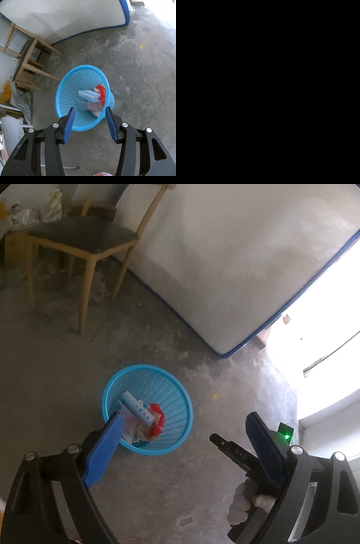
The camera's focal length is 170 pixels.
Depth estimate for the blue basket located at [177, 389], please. about 499 millimeters
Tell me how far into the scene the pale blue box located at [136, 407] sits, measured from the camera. about 535 millimeters
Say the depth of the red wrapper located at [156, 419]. about 542 millimeters
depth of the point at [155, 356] about 778 millimeters
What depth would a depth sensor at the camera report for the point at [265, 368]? about 1266 millimeters
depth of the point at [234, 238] about 646 millimeters
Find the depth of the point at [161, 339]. about 854 millimeters
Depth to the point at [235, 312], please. about 852 millimeters
